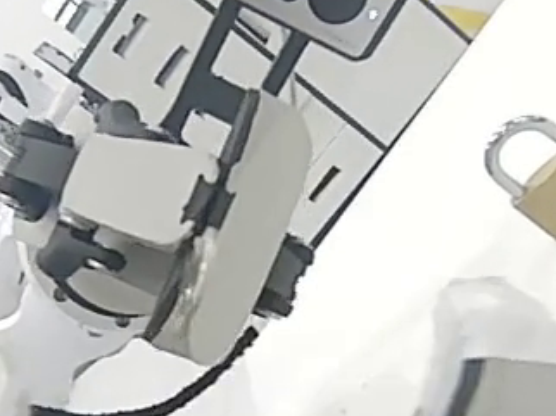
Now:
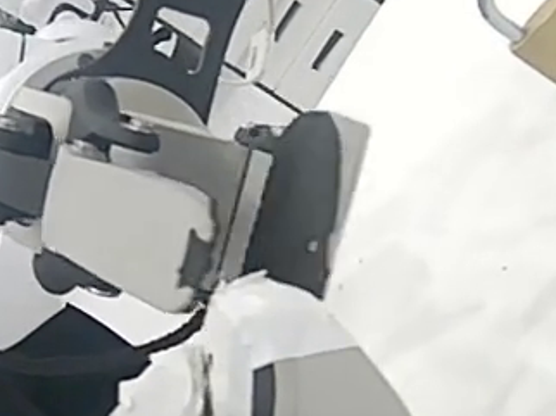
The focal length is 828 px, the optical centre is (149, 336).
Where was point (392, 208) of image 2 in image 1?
[396, 338]
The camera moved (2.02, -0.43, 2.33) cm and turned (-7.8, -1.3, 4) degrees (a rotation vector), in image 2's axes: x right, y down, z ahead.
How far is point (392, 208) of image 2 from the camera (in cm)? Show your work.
Match in image 1: (396, 338)
Lens distortion: small
With the camera's turn undone = (396, 338) rotated by (7.8, 1.3, -4) degrees = (415, 206)
Disparity in x = 415 - 392 = 23 px
Pixels from centre = 415 - 149 = 266 px
Depth = (focal length · move right - pixels from centre · move ahead) / disparity = (828 · 2.02 - 266 · 2.33) / 23 = (1672.56 - 619.78) / 23 = 1052.78 / 23 = 45.8 cm
